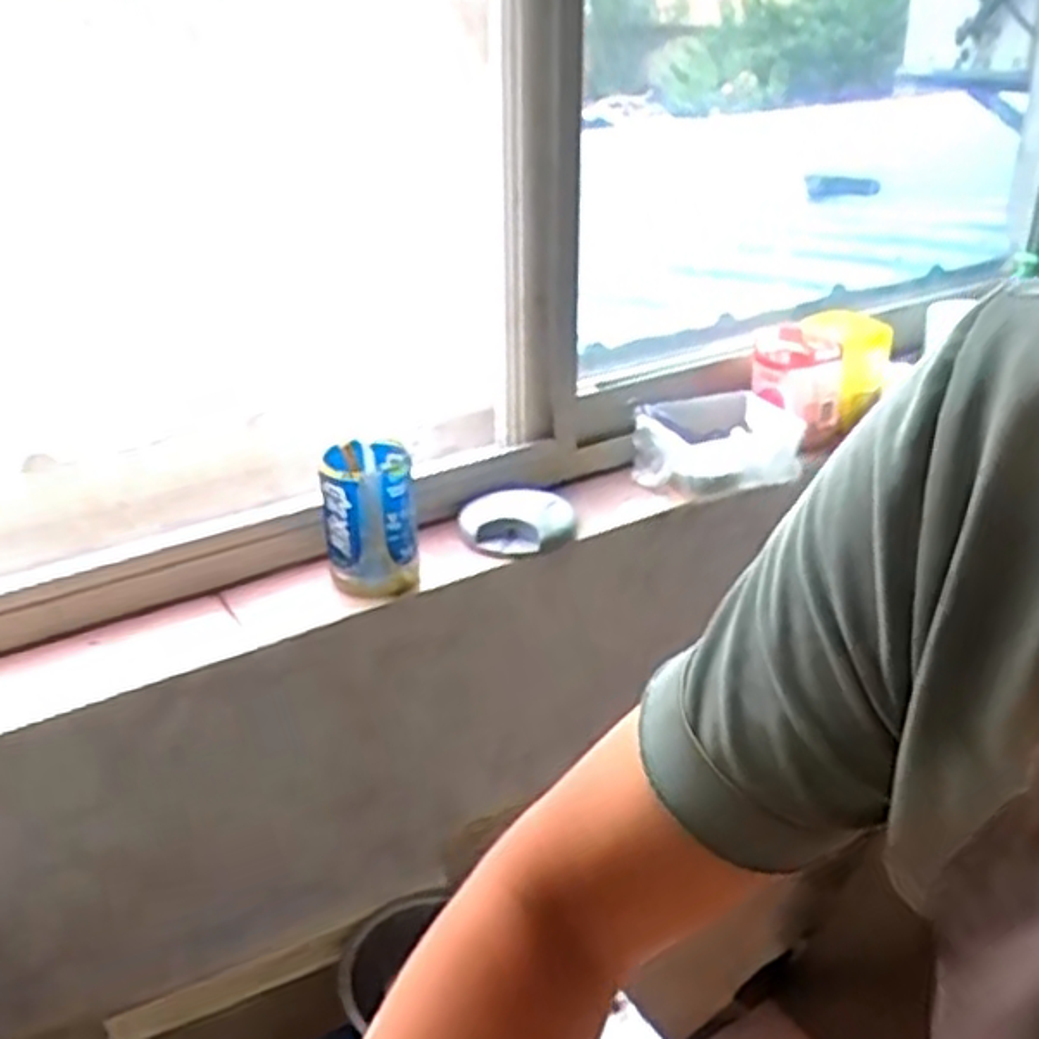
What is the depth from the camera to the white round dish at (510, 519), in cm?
108.5
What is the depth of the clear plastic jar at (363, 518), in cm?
98.0
